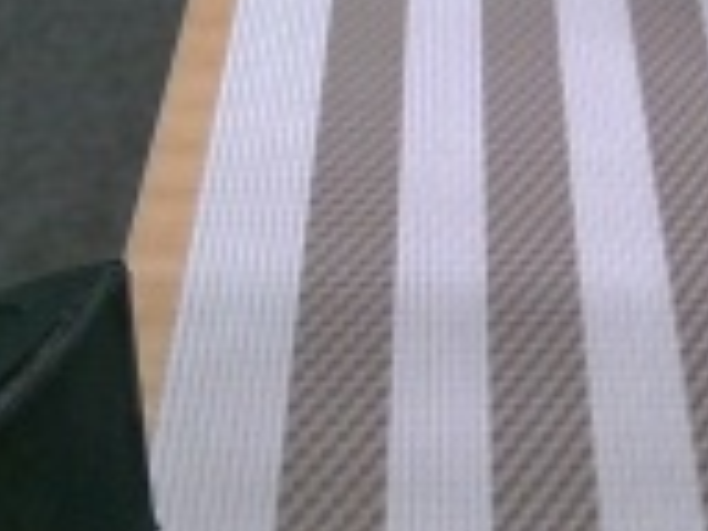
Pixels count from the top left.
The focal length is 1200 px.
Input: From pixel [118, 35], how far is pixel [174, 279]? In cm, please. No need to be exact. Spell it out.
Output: One hundred nine centimetres.
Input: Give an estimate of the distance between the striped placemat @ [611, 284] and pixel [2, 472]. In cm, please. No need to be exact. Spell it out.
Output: Nine centimetres.
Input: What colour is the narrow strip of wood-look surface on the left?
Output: It is light brown.
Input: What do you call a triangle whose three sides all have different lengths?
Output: It is called a scalene triangle.
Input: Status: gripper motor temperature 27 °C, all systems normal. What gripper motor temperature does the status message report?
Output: 27 °C
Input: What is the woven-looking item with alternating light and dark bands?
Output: It looks like a striped placemat or cloth.
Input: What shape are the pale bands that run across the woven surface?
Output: Long, straight strips
